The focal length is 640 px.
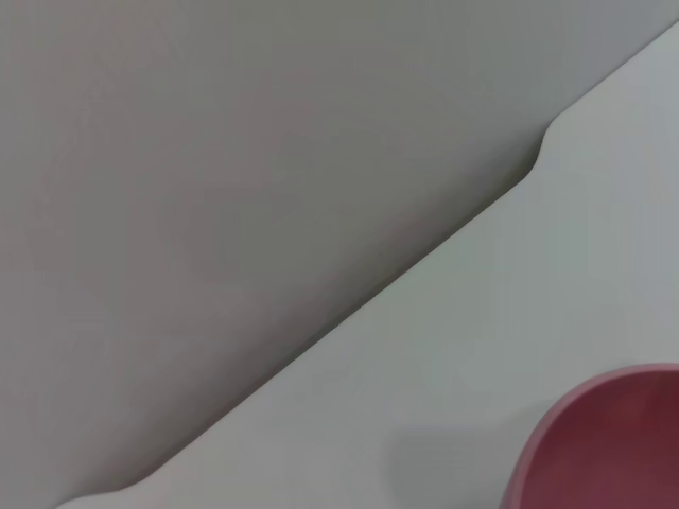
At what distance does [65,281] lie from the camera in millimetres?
300

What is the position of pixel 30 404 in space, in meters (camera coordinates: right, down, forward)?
(-0.152, 0.074, 0.329)

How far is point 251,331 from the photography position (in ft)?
1.30

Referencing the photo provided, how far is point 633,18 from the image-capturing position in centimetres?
45.3

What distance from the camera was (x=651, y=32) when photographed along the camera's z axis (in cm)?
47.6

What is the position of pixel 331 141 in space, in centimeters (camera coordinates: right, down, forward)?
(0.0, -6.2, 34.9)

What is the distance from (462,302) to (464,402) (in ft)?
0.21

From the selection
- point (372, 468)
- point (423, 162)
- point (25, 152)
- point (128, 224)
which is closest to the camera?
point (25, 152)

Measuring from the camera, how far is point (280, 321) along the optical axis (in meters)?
0.41

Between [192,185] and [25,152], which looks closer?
[25,152]

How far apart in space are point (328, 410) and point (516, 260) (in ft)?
0.48

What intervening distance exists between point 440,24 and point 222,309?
7.79 inches

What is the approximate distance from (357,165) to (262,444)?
17.0cm

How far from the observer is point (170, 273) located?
33.4 cm

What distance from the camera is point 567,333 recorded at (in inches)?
14.22

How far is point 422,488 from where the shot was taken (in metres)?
0.33

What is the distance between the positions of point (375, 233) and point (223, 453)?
0.534 feet

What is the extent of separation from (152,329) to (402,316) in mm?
149

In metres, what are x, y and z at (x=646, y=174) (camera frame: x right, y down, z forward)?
(0.198, -0.052, 0.411)

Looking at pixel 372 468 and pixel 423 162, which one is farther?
pixel 423 162

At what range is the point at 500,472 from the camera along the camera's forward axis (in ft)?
1.07

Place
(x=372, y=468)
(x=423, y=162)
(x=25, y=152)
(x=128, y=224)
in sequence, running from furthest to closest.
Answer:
(x=423, y=162), (x=372, y=468), (x=128, y=224), (x=25, y=152)
